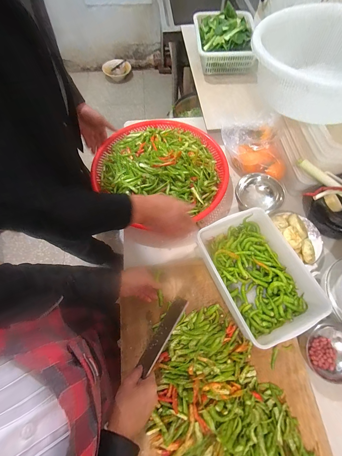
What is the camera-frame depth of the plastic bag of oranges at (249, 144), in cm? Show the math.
Opposite edges: (269, 114), (281, 179)
Physical size across the line of sight ≈ 23.6 cm
Size in the image = √((281 − 269)² + (179 − 114)²) = 66 px
Focal length ≈ 210 px
Distance from the camera = focal length × physical size ÷ size in the image = 210 × 23.6 ÷ 66 = 75.1 cm
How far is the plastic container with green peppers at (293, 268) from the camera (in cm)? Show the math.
Opposite edges: (228, 215), (297, 336)
Physical size across the line of sight ≈ 37.2 cm
Size in the image = √((297 − 228)² + (336 − 215)²) = 139 px
Distance from the camera = focal length × physical size ÷ size in the image = 210 × 37.2 ÷ 139 = 56.2 cm
